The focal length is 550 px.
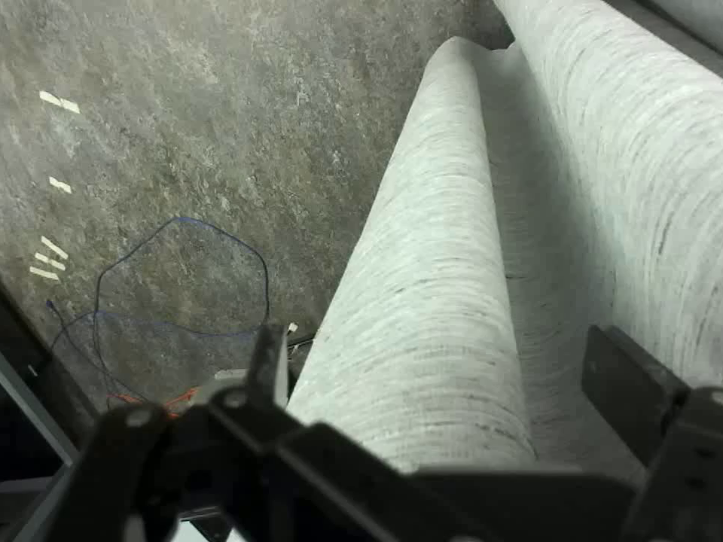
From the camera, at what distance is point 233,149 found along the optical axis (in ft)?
4.861

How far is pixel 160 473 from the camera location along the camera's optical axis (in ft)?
0.340

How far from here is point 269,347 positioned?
0.139m

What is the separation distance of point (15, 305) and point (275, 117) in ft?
4.237

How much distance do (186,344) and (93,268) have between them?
40.0cm

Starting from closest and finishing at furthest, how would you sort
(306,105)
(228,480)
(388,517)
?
(388,517), (228,480), (306,105)

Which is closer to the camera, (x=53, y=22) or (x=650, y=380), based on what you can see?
(x=650, y=380)

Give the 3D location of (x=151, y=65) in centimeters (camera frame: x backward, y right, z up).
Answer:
(-140.6, -54.8, 53.6)

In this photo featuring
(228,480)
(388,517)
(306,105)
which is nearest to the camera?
(388,517)

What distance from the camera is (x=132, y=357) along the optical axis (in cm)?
198.2

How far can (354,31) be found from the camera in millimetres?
1280

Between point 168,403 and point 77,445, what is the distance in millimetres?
441

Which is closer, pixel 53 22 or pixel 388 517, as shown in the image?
pixel 388 517

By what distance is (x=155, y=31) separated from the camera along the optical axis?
1.361 m

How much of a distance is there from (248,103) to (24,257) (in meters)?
1.043

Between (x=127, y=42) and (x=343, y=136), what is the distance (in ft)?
1.987

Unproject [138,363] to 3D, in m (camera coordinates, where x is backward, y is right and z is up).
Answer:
(-1.988, -0.821, -0.343)

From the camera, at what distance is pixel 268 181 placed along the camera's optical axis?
151.2cm

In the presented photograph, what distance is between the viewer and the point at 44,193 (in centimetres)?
167.8

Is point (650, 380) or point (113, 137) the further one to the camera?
point (113, 137)

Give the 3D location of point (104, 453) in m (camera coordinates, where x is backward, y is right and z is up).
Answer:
(-0.096, -0.046, -0.033)

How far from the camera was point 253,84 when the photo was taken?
138.4 centimetres

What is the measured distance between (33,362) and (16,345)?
9.6 cm
